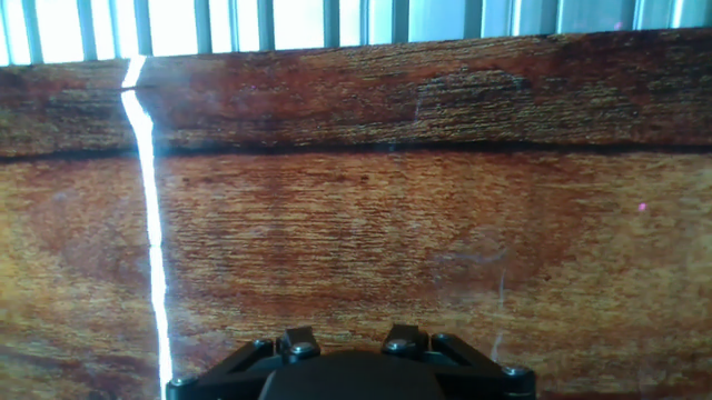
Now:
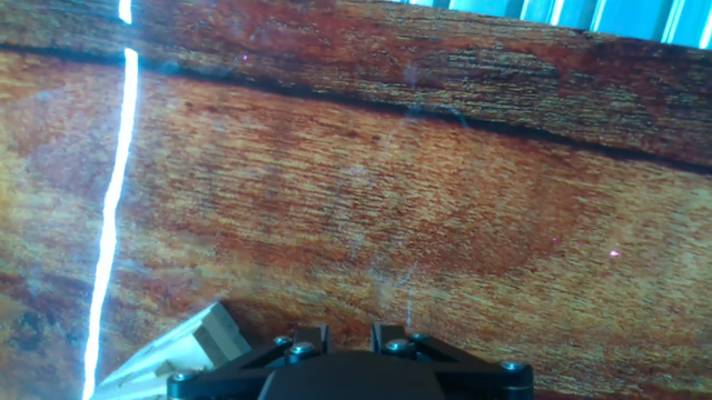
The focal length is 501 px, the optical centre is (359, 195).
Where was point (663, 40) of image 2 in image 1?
[634, 27]
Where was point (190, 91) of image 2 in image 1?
[184, 167]
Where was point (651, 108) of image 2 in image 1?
[634, 98]
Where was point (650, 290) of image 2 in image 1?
[672, 278]
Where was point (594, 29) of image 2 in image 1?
[559, 31]
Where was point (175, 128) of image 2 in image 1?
[178, 204]
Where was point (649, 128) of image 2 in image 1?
[635, 118]
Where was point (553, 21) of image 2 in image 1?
[515, 32]
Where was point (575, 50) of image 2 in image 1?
[543, 56]
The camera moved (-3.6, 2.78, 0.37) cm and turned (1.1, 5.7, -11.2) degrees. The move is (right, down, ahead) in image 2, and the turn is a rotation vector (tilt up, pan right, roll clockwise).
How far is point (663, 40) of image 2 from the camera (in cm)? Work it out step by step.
Match in image 1: (634, 27)
Lens distortion: small
With the camera's turn undone = (634, 27) rotated by (-1.1, -5.7, 11.2) degrees = (596, 94)
Disparity in x = 596 - 663 = -67 px
Pixels from centre = 596 - 359 = 237 px
Depth = (focal length * move right - pixels from centre * move ahead) / disparity = (501 * (-3.6) - 237 * 0.37) / (-67) = (-1803.6 - 87.69) / (-67) = -1891.29 / (-67) = 28.2 cm
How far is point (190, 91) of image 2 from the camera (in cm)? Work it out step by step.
Match in image 1: (184, 167)
Lens distortion: small
With the camera's turn undone = (184, 167) rotated by (-1.1, -5.7, 11.2) degrees = (135, 136)
Disparity in x = 135 - 190 = -55 px
Pixels from centre = 135 - 359 = -224 px
Depth = (focal length * move right - pixels from centre * move ahead) / disparity = (501 * (-3.6) - (-224) * 0.37) / (-55) = (-1803.6 - (-82.88)) / (-55) = -1720.72 / (-55) = 31.3 cm
